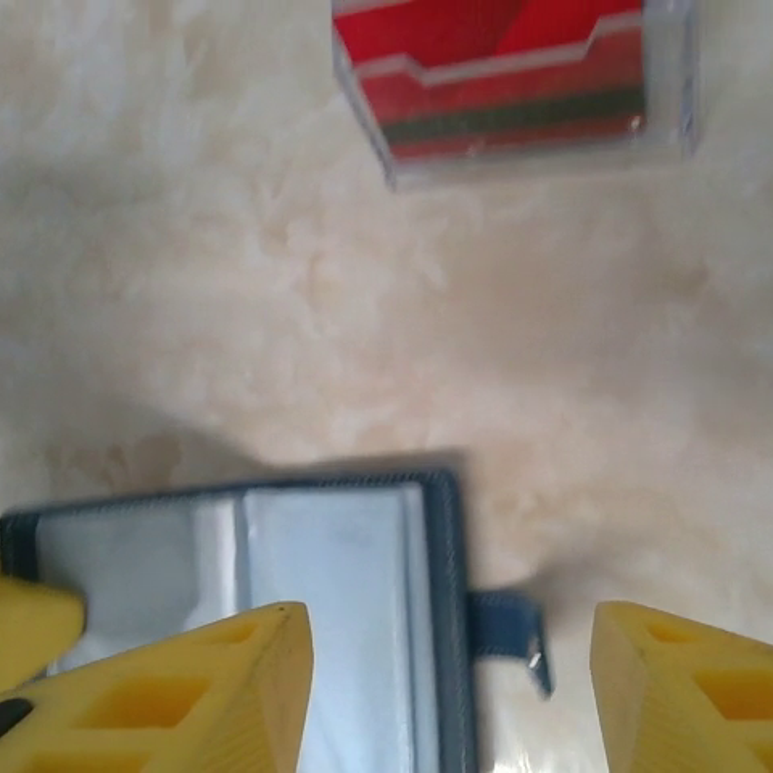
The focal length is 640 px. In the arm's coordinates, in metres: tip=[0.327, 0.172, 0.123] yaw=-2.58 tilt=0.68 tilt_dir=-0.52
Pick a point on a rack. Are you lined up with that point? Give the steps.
Rack: at (512, 81)
Where the gripper would land if it went straight down: (579, 551)
Offset right in the picture ≈ -0.008 m
Offset up in the picture ≈ 0.139 m
Picture right, in the arm's axes = (cos(yaw), sin(yaw)) = (cos(-2.58), sin(-2.58)) = (-0.846, -0.533)
Picture up, in the arm's axes = (-sin(yaw), cos(yaw)) = (0.533, -0.846)
Move = offset right · picture right + offset up · picture up = -0.008 · (-0.846, -0.533) + 0.139 · (0.533, -0.846) = (0.081, -0.113) m
Target = tip + move = (0.327, 0.172) + (0.081, -0.113) = (0.408, 0.059) m
Length of the move = √(0.081² + (-0.113)²) = 0.139 m
Lined up (within 0.02 m)? 0.139 ≥ 0.02, so no
